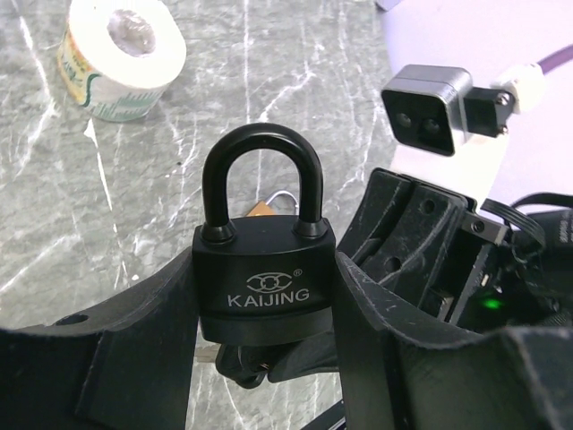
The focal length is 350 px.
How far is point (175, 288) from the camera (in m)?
0.10
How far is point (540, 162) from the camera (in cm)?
60.3
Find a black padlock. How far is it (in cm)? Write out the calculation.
Location: (264, 269)
Edges: (254, 124), (272, 345)
Apparent span = √((272 − 254)² + (345 − 124)²) = 222 px
Real span ≈ 8.1 cm
Depth = focal length × real span / apparent span = 350 × 8.1 / 222 = 12.8 cm
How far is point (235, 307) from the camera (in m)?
0.13
